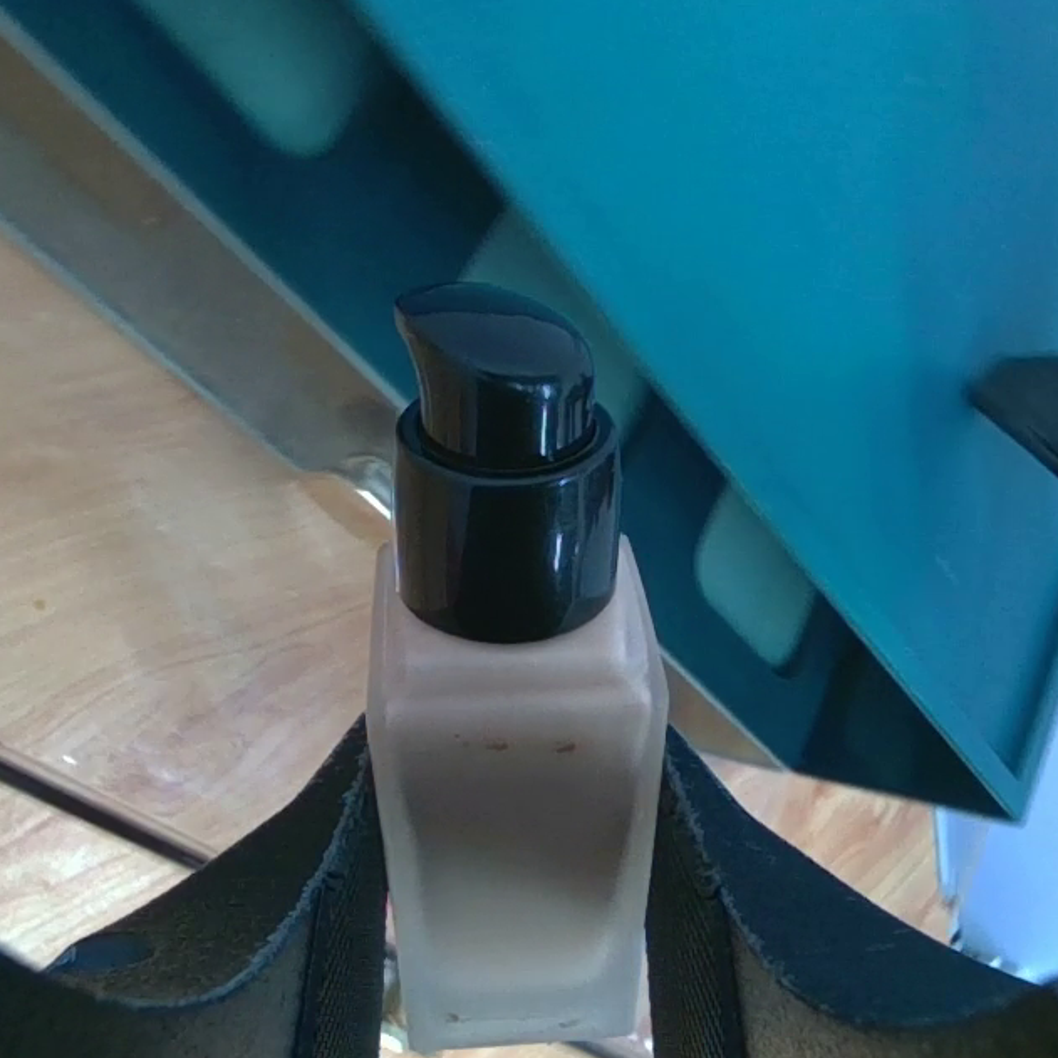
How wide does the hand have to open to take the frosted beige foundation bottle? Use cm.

Around 3.1 cm, I'd say.

